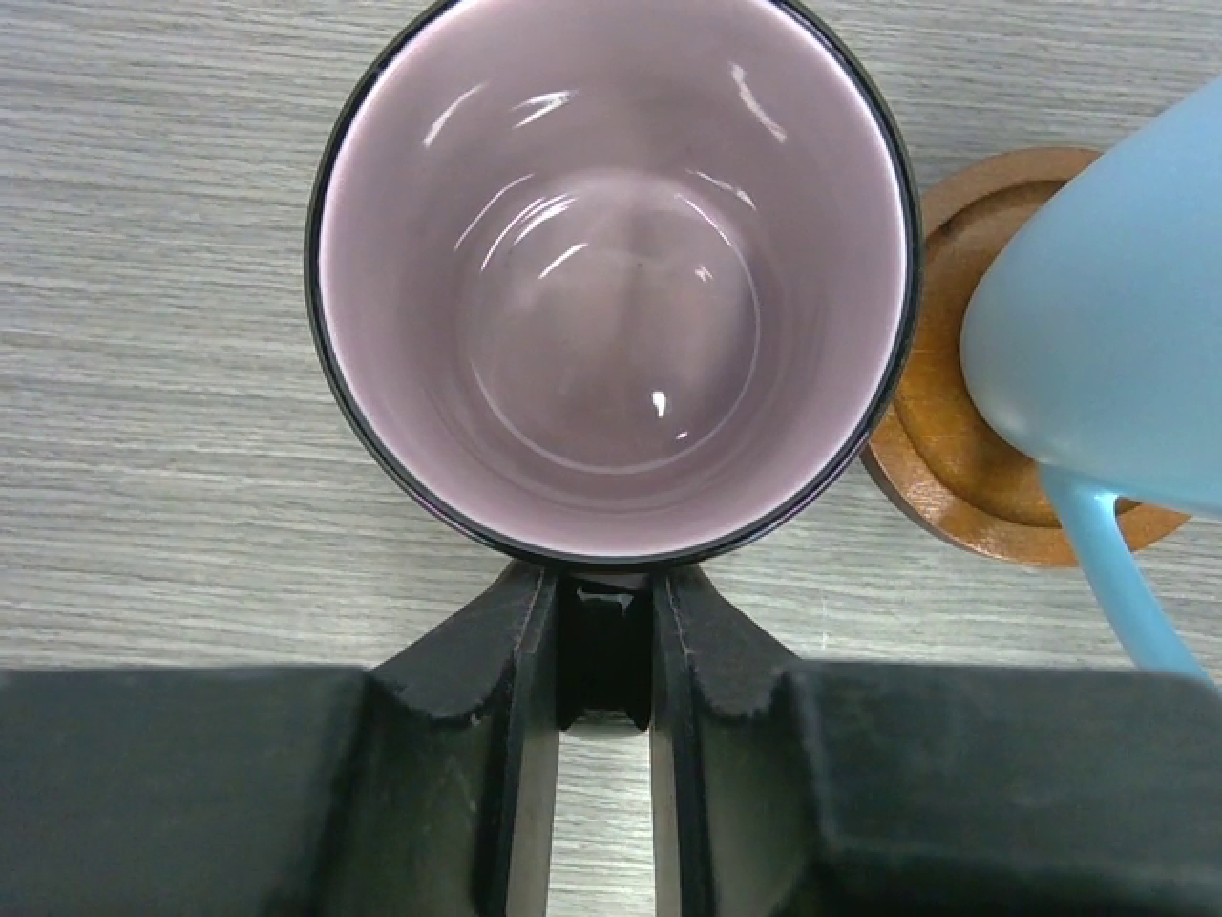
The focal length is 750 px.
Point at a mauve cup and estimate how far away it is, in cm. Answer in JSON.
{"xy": [613, 239], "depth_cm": 14.4}
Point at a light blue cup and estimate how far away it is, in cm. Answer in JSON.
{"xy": [1093, 325], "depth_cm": 12.9}
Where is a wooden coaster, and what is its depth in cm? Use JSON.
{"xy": [936, 457], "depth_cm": 19.3}
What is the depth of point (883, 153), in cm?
10.5
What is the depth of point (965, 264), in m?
0.19
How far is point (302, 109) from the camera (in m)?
0.20
